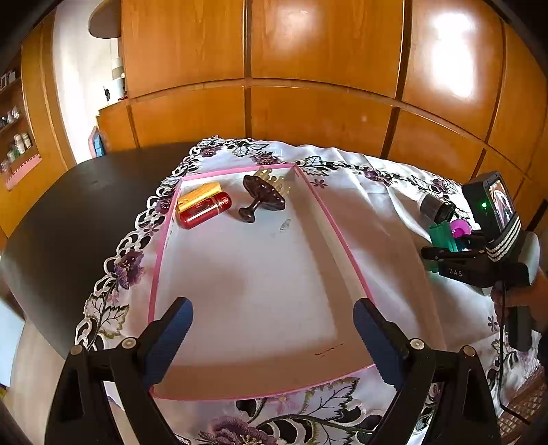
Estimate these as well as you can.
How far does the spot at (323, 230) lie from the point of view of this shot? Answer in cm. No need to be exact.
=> 24
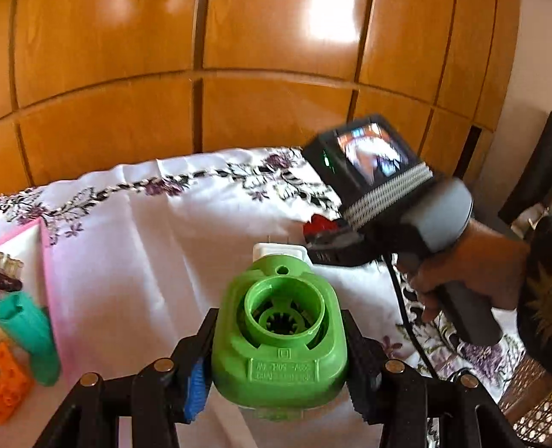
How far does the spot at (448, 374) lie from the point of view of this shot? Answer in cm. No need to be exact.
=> 16
